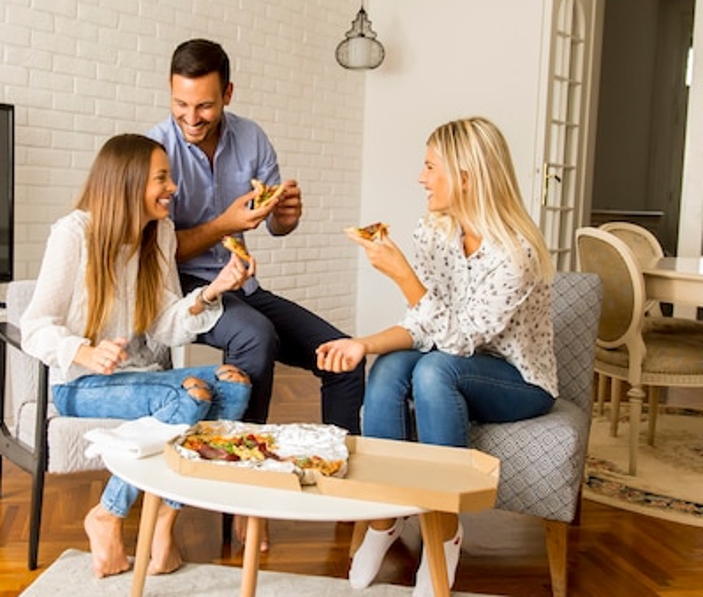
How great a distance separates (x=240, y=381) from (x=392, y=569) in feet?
2.00

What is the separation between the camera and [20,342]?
2.22 meters

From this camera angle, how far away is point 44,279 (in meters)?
2.15

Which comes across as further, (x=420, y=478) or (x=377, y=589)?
(x=377, y=589)

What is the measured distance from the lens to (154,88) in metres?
4.21

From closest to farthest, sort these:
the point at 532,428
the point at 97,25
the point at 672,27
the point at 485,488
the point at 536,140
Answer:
the point at 485,488, the point at 532,428, the point at 97,25, the point at 536,140, the point at 672,27

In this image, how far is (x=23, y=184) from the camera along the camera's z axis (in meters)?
3.62

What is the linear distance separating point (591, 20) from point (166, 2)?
8.08ft

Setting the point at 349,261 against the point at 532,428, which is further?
the point at 349,261

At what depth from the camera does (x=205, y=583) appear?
2138 millimetres

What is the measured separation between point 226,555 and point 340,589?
0.36 metres

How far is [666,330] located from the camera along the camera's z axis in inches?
136

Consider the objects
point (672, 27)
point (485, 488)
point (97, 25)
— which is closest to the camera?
point (485, 488)

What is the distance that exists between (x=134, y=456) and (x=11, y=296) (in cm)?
82

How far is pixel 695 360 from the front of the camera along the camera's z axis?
2.90m

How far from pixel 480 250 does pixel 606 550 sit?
94 centimetres

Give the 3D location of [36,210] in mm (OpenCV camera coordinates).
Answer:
(-1270, -357, 3691)

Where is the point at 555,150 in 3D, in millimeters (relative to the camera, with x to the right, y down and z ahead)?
(1175, -851, 5060)

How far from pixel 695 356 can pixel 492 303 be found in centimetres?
119

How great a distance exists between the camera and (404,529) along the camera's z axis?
2.54 metres

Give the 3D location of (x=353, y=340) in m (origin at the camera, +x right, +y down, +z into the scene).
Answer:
(0.01, 0.10, 2.14)

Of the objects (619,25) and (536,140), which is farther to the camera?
(619,25)

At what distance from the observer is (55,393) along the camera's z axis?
2.21 metres
